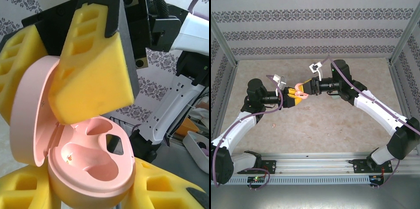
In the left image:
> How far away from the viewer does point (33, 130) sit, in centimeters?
The z-distance from the camera to point (33, 130) is 5.8 cm.
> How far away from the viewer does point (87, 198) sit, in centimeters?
The z-distance from the camera to point (87, 198) is 6.4 cm.
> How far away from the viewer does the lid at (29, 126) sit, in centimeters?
The z-distance from the camera to the lid at (29, 126) is 5.8 cm.
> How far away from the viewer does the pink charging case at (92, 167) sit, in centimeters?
The z-distance from the camera to the pink charging case at (92, 167) is 7.6 cm.
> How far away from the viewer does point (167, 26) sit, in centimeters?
The z-distance from the camera to point (167, 26) is 20.9 cm.
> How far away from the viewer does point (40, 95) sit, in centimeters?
The z-distance from the camera to point (40, 95) is 5.9 cm.
